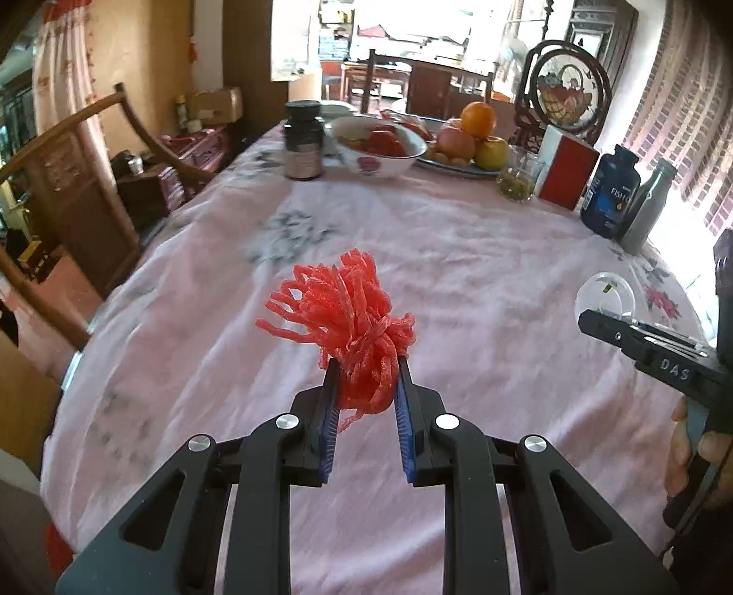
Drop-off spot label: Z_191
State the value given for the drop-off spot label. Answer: Z_191
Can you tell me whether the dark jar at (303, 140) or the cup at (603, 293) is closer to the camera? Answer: cup
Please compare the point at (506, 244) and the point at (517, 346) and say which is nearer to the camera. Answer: point at (517, 346)
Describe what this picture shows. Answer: A black gripper holds a bundle of red, stringy material over a table with a pale pink cloth, with fruit, a bowl and bottles further back.
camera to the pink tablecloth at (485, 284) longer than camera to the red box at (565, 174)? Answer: No.
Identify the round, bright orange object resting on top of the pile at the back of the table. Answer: It is an orange, the fruit.
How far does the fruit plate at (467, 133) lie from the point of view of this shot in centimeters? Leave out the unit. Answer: 45.0
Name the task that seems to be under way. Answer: Picking up a stringy bundle
